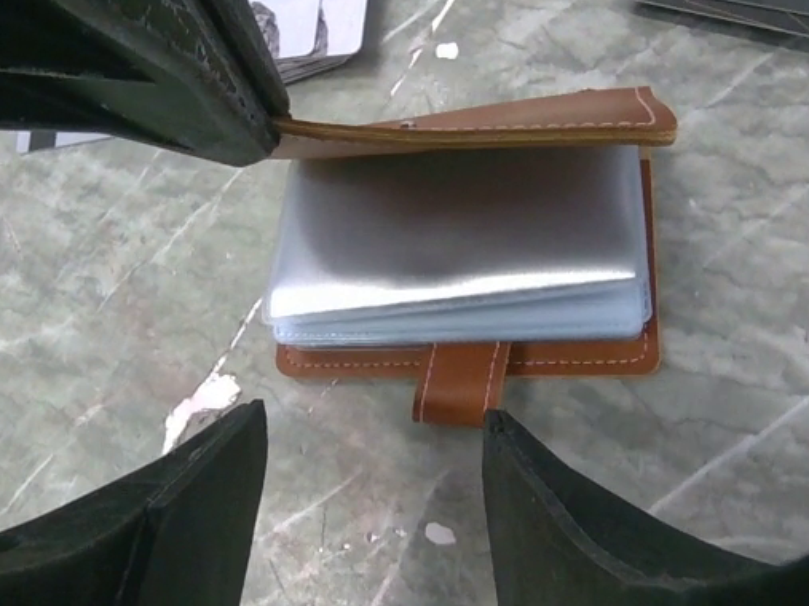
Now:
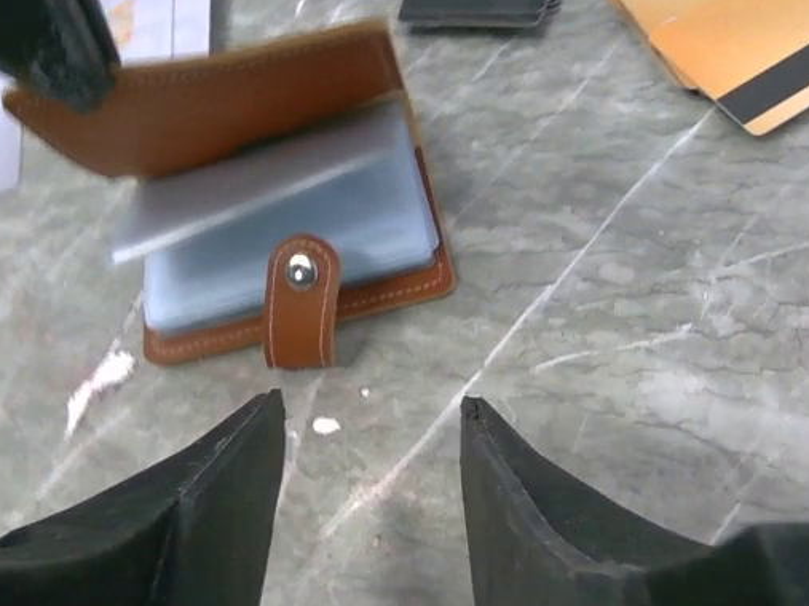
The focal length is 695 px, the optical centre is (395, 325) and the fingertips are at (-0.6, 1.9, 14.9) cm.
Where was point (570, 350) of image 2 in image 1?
[757, 530]
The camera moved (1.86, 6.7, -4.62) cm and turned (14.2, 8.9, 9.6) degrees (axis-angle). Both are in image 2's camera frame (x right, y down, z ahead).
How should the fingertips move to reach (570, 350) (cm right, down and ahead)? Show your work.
Match in image 1: (757, 530)
Lens distortion: small
Without the rotation = (757, 530) rotated by (-14.2, -8.9, -9.6) degrees = (700, 653)
Parallax in y = 653 - 350 = 303 px
Pixels from centre = 653 - 325 = 328 px
Depth = (focal length * move down - pixels from centre * move ahead) / parallax = (695 * 6.7 - 328 * (-4.62)) / 303 = (4656.5 - (-1515.36)) / 303 = 6171.86 / 303 = 20.4 cm
Right of the camera = (x - centre x) * depth / focal length = (570 - 395) * 20.4 / 695 = 5.1 cm
Down from the camera = (y - centre y) * depth / focal length = (350 - 325) * 20.4 / 695 = 0.7 cm
Offset = (right, down, depth) - fingertips = (5.1, 0.7, 20.4) - (-0.6, 1.9, 14.9) = (5.7, -1.2, 5.5) cm
Would closing now pinch that exact spot? no
